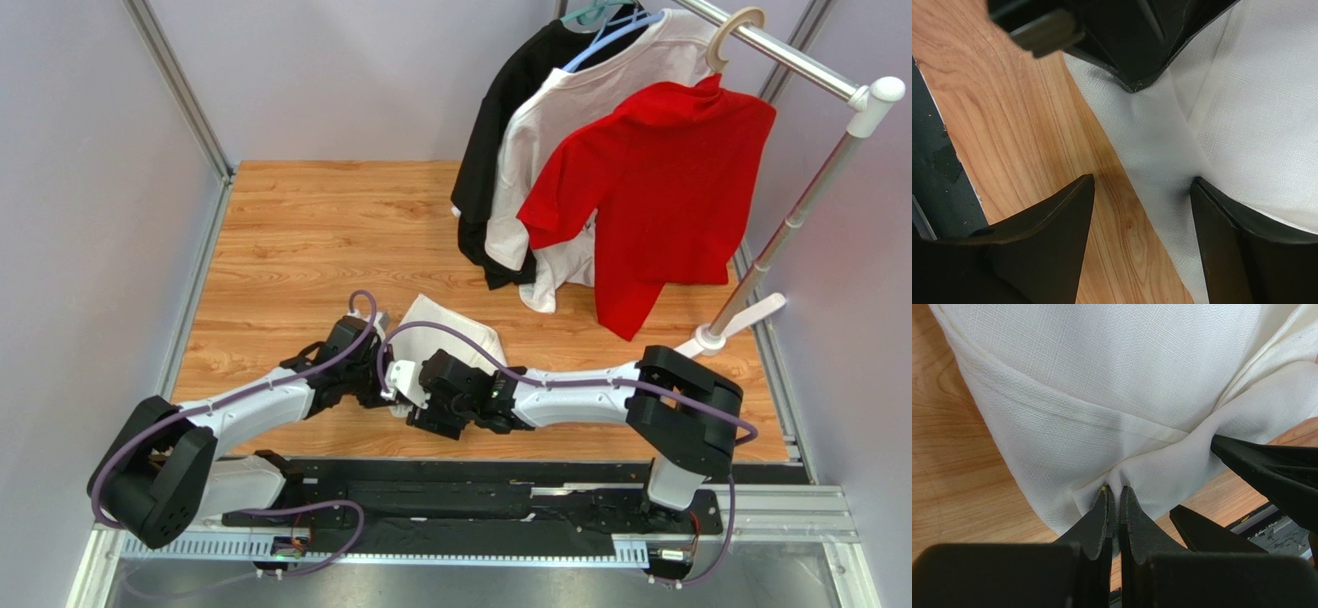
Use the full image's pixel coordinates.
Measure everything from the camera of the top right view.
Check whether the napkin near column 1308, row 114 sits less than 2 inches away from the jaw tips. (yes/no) No
